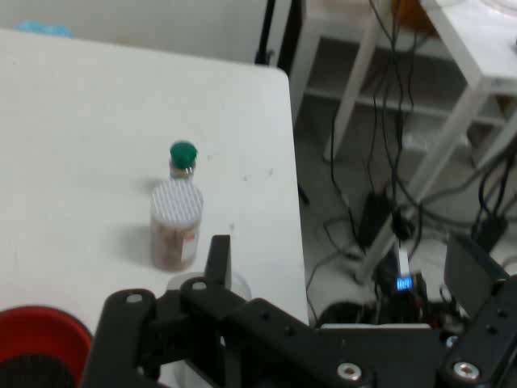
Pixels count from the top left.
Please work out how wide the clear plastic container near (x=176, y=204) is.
61 mm

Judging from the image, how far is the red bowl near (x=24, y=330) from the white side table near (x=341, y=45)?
1486 mm

